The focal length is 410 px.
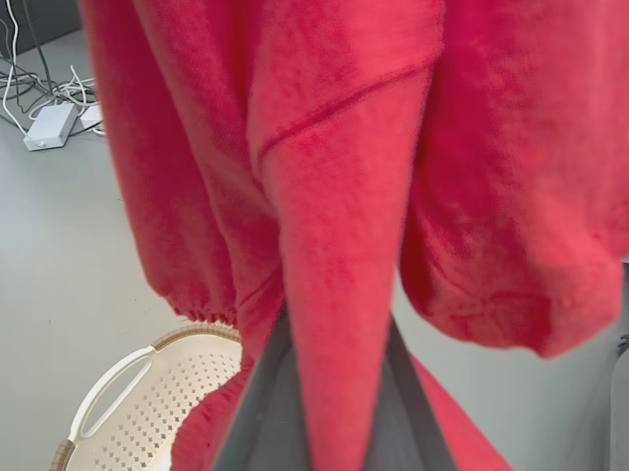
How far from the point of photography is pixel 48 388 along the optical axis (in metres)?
0.602

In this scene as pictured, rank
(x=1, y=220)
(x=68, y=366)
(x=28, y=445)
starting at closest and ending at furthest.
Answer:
1. (x=28, y=445)
2. (x=68, y=366)
3. (x=1, y=220)

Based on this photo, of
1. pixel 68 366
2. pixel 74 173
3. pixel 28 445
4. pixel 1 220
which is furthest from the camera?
pixel 74 173

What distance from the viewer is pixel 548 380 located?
0.575 metres

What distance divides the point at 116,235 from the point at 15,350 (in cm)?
26.7

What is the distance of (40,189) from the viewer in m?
0.951

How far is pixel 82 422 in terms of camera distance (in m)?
0.398

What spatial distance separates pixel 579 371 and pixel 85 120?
4.324 ft

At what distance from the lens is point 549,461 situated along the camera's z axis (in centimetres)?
49.6

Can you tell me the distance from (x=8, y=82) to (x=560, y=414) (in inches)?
70.14

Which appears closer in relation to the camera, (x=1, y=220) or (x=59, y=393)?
(x=59, y=393)

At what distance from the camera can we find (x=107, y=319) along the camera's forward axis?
687 mm

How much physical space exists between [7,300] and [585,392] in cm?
96.0

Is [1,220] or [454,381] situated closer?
[454,381]

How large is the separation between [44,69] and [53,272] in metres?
1.067

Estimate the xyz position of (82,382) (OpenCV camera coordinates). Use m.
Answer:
(-0.343, 0.217, 0.606)

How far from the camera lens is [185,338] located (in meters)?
0.475

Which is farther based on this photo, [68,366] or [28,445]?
[68,366]

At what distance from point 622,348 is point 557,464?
0.723 feet

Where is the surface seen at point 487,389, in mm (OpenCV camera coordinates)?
(251, 224, 570)

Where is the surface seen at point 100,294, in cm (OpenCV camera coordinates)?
(-37.8, 10.4, 72.7)

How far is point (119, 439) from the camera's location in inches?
17.65

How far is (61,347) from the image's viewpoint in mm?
652
